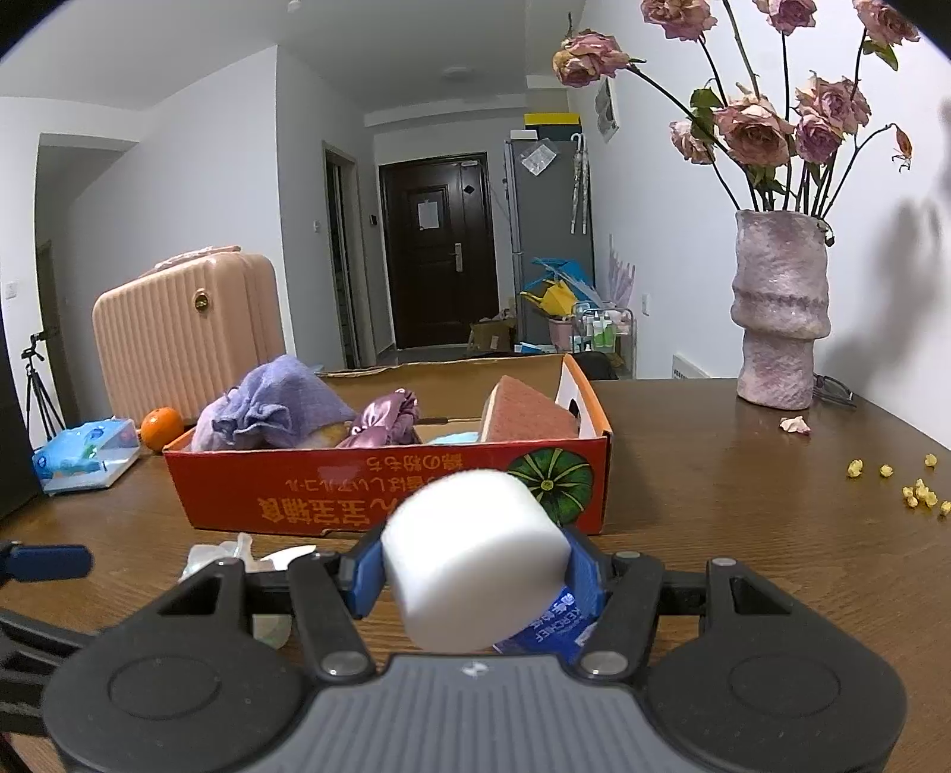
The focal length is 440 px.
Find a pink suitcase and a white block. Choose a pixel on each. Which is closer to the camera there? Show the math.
Pink suitcase: at (179, 333), depth ≈ 49.0 cm
White block: at (474, 554), depth ≈ 10.5 cm
Comparison: 10.5 < 49.0
Closer to the camera: white block
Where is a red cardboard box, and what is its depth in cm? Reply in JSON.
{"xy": [275, 489], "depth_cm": 27.9}
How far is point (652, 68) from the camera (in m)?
1.073
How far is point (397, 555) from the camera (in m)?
0.112
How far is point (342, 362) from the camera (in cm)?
356.3
